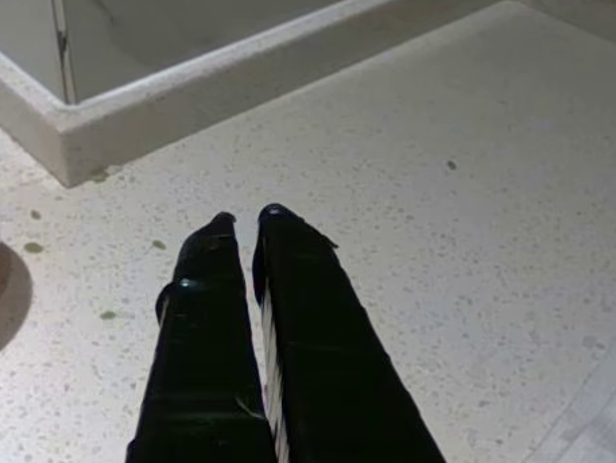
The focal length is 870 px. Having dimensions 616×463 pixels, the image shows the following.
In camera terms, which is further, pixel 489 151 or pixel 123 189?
pixel 489 151

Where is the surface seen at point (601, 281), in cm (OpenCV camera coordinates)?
(15.1, 2.7, 47.9)

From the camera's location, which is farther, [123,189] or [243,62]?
[243,62]

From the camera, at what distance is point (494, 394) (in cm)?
41.4

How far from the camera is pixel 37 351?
1.352ft

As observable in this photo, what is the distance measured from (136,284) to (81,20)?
0.152 m

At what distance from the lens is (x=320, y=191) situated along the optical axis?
52.5 cm

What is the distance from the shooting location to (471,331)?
44.4cm

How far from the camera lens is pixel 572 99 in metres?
0.618

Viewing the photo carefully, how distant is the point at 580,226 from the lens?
514 mm

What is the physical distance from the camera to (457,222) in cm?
51.0

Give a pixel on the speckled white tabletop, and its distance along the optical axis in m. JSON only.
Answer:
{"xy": [406, 141], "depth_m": 0.570}

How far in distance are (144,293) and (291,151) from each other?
153 mm

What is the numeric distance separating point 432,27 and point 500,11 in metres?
0.068

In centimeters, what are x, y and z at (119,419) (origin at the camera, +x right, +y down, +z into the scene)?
(-8.7, 8.5, 38.5)

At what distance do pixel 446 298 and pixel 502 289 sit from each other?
31mm

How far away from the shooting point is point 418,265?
0.479m
